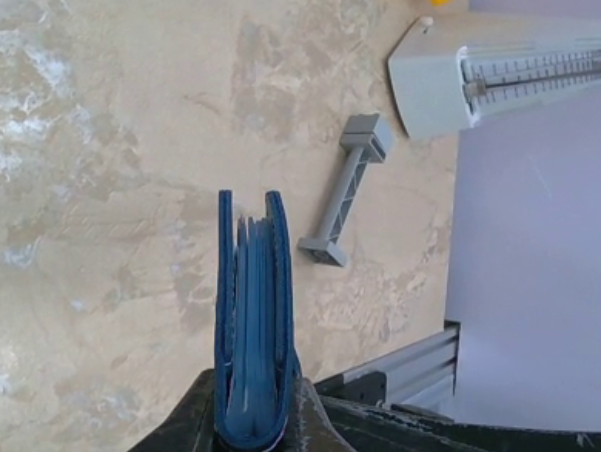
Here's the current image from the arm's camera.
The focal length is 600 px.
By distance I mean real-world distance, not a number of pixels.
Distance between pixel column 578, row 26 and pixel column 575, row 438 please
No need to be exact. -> 50 cm.
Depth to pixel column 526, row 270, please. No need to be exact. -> 73 cm.
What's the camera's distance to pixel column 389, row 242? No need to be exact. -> 64 cm.
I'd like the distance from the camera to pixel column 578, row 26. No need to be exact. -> 54 cm.
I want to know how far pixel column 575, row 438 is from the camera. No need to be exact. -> 14 cm.
